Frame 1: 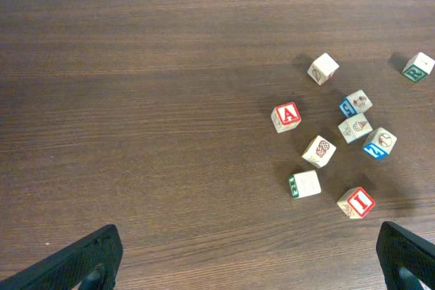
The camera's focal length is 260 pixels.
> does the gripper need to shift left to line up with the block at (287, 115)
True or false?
False
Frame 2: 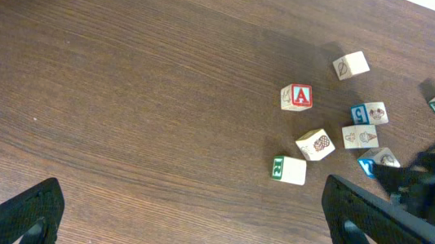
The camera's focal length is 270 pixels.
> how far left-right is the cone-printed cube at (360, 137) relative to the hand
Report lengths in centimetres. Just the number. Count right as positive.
+22.3
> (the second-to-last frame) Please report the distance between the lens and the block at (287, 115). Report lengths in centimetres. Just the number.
36.8
